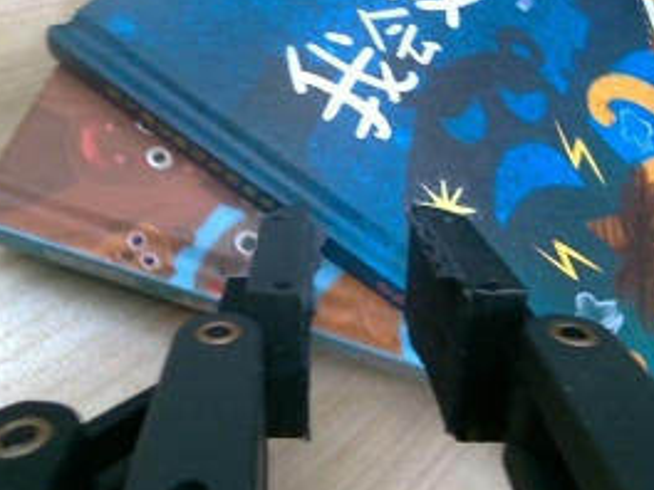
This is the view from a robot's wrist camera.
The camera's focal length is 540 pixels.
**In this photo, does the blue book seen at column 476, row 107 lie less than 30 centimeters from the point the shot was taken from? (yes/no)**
Yes

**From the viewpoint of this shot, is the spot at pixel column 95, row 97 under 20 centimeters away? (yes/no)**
Yes

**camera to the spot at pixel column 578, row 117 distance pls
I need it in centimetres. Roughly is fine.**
~17 centimeters

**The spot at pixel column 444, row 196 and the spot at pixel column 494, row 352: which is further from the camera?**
The spot at pixel column 444, row 196

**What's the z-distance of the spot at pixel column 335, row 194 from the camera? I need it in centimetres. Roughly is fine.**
~13 centimeters

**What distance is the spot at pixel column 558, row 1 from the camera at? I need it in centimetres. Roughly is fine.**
~19 centimeters

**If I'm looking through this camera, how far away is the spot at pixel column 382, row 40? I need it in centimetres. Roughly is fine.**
~15 centimeters

